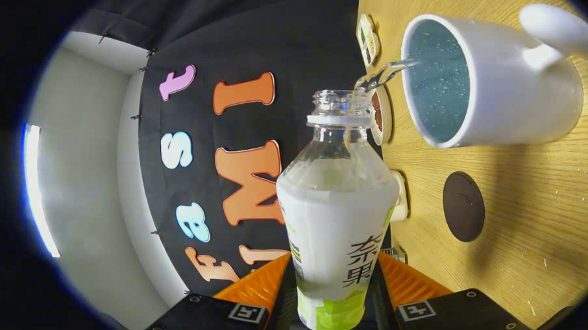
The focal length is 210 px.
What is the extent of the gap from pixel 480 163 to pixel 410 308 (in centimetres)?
18.9

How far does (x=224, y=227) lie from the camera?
2.883ft

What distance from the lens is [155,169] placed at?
40.45 inches

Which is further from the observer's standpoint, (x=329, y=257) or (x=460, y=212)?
(x=460, y=212)

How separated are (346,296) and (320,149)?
0.104 metres

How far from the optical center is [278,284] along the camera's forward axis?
102mm

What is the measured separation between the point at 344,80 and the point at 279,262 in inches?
29.40

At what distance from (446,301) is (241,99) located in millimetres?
906

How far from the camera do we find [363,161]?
8.9 centimetres

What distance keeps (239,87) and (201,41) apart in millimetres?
510

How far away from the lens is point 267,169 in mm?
787

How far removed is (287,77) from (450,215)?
760mm

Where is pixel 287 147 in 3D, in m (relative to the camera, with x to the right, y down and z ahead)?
(-0.026, -0.073, 0.774)

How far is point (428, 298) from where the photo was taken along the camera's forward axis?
0.216 feet

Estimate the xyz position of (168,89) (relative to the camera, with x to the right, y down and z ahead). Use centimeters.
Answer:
(-74.5, -48.1, 99.0)

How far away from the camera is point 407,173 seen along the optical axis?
416 mm

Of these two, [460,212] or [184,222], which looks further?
[184,222]

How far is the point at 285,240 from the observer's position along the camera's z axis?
0.798 meters

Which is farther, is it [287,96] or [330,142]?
[287,96]

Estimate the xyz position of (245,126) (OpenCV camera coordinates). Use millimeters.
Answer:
(-199, -175, 821)

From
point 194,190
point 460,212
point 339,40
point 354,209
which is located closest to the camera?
point 354,209

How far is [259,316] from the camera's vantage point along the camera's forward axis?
0.215ft

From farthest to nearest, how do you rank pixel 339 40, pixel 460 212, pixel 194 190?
1. pixel 194 190
2. pixel 339 40
3. pixel 460 212
